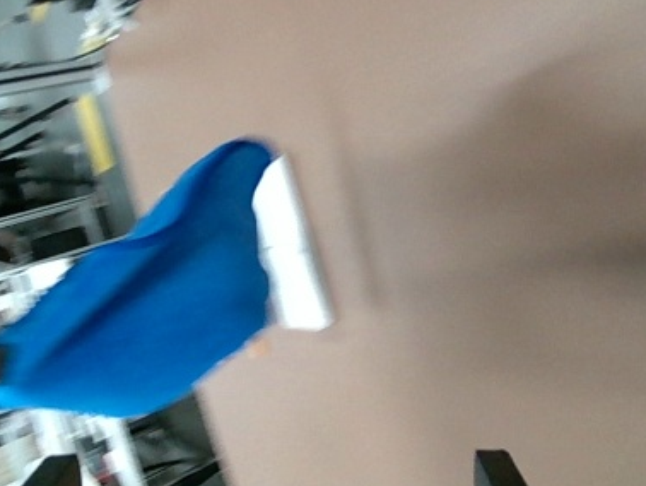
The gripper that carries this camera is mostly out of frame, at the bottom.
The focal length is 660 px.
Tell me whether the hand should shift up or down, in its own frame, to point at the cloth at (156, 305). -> down
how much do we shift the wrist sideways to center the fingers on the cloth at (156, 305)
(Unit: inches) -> 3.7 left
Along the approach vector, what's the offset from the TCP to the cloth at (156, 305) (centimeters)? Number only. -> 26.6
